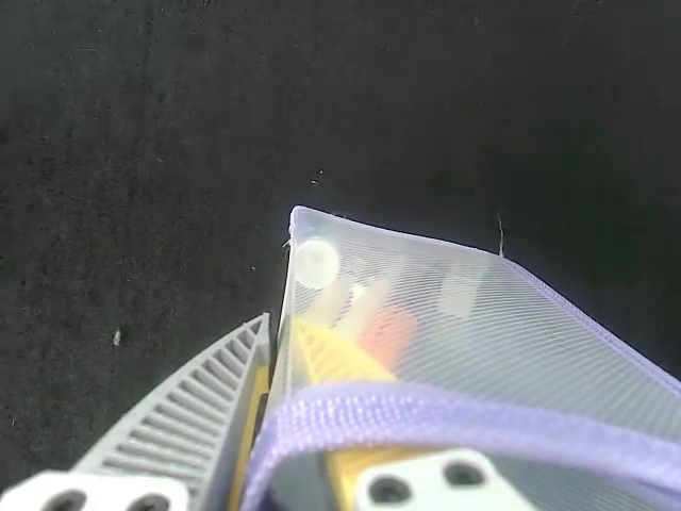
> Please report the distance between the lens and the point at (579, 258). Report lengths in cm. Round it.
Roughly 28cm
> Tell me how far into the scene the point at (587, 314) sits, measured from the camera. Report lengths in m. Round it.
Roughly 0.28m
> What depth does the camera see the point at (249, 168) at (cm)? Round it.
Roughly 26cm
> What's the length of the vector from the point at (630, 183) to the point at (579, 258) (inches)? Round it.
Roughly 2in
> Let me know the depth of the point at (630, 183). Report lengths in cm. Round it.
Roughly 28cm
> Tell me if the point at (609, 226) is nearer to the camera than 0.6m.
Yep
